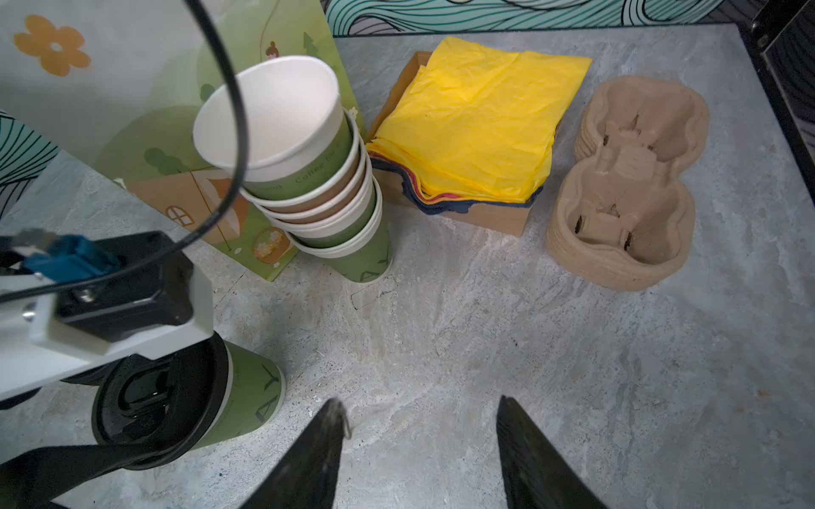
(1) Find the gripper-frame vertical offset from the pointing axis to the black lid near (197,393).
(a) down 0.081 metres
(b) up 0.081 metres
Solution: a
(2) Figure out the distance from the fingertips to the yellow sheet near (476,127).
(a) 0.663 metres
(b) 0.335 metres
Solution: b
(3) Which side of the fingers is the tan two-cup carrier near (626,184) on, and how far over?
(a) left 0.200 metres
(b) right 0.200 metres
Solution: b
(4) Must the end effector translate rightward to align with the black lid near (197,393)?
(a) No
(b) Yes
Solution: a
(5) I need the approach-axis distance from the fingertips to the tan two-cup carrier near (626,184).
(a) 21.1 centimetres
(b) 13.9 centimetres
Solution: a
